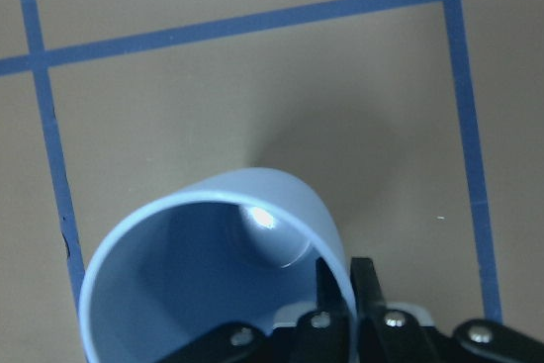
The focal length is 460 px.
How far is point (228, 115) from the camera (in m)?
0.265
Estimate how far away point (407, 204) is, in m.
0.261
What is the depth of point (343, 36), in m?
0.256
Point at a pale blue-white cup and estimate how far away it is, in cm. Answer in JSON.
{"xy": [224, 249], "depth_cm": 22.9}
